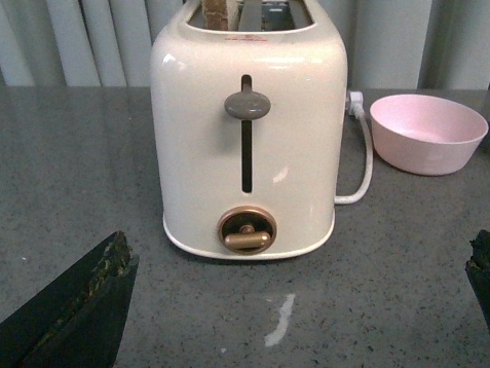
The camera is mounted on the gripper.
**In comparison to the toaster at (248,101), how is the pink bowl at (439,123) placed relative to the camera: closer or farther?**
farther

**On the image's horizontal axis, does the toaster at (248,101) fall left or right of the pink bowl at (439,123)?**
left

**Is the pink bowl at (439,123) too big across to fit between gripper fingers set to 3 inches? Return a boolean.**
true

